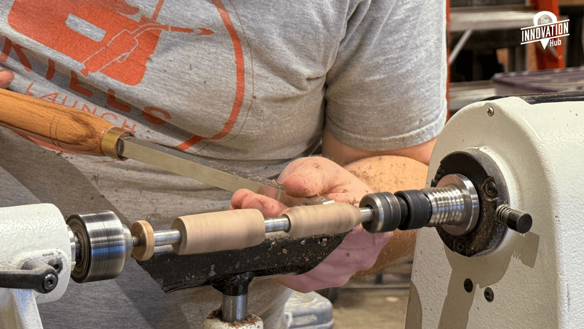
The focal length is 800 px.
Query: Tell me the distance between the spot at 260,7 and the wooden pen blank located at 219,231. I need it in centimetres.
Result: roughly 24.5 centimetres
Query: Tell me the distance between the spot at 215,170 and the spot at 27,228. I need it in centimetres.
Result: roughly 17.9 centimetres
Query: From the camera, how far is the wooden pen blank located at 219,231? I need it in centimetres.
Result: roughly 48.0 centimetres
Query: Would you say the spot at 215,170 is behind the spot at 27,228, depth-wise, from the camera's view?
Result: yes
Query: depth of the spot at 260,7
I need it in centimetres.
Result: roughly 65.6 centimetres
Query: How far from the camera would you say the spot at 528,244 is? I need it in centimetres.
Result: roughly 49.9 centimetres
